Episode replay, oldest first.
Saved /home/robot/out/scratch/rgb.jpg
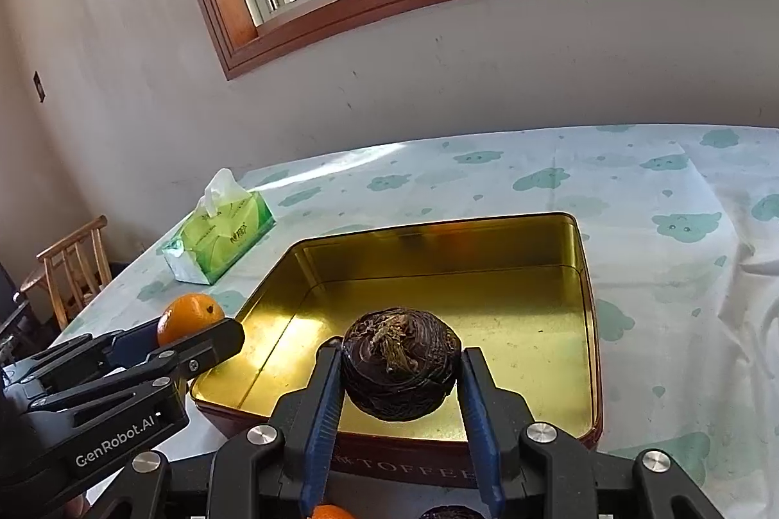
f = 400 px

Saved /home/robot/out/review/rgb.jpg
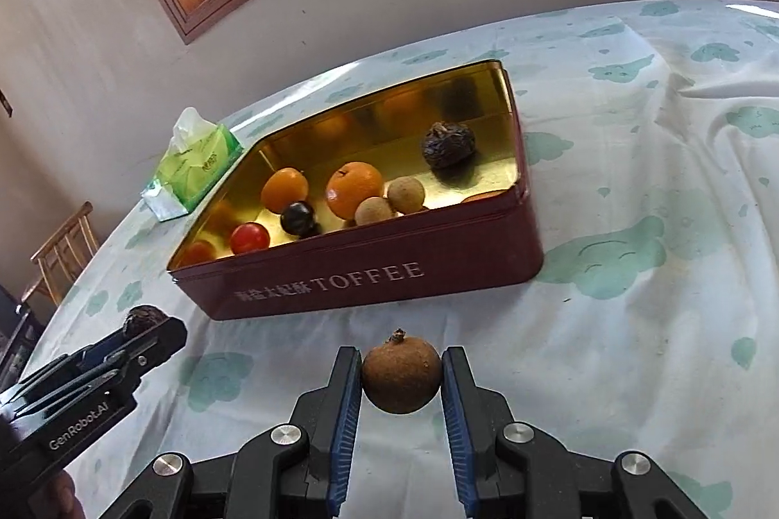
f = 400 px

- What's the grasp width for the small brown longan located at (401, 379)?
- 2.5 cm
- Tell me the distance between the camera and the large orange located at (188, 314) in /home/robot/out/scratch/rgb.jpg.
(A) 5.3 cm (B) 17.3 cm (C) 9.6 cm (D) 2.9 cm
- B
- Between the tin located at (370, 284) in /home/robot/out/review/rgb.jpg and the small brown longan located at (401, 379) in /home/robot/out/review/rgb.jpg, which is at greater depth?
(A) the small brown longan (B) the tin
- B
